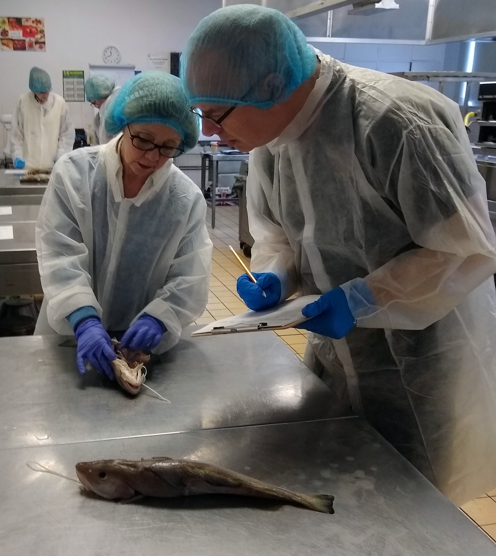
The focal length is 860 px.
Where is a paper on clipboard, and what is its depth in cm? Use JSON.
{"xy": [261, 318], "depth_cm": 177.0}
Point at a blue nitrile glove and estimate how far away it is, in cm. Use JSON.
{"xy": [94, 347], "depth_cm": 191.4}
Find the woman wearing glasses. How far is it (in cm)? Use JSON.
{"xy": [127, 229], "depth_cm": 210.4}
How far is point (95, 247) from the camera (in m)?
2.13
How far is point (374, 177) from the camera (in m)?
1.72
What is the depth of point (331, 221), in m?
1.80
